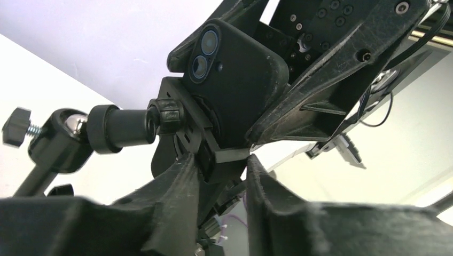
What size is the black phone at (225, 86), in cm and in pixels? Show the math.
Real span ≈ 5.4 cm
Edge pixels: (207, 115), (255, 40)
Span in pixels = sqrt((255 - 207)^2 + (115 - 40)^2) = 89 px
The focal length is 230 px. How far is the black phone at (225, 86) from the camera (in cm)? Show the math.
Distance from the camera = focal length * real span / span in pixels = 230 * 5.4 / 89 = 14.0 cm
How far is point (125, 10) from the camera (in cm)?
52.6
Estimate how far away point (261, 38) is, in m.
0.197
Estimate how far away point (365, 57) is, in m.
0.133
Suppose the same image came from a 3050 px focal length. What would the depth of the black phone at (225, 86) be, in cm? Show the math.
Distance from the camera = focal length * real span / span in pixels = 3050 * 5.4 / 89 = 185.1 cm
